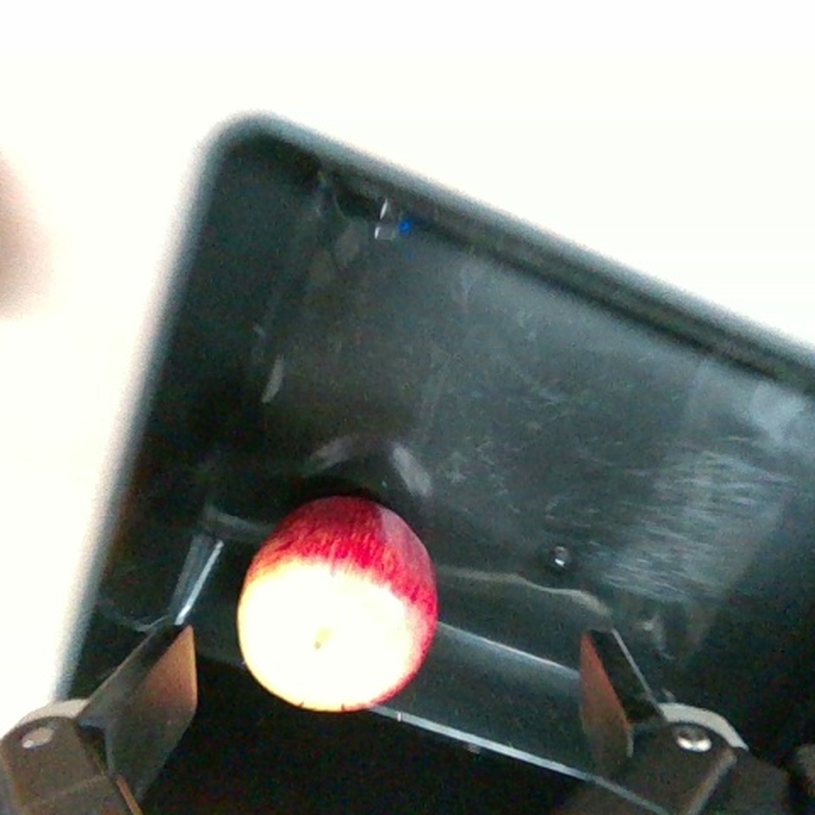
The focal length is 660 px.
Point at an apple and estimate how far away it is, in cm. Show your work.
Pixel: (340, 600)
Opposite edges: (337, 496), (337, 712)
Apparent size = 712 - 496 = 216 px
Physical size ≈ 7.9 cm
Depth = focal length × physical size / apparent size = 660 × 7.9 / 216 = 24.1 cm
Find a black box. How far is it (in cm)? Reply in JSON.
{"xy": [559, 425], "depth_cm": 27.1}
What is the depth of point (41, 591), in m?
0.302
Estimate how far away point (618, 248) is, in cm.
24.9
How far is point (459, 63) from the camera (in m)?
0.230
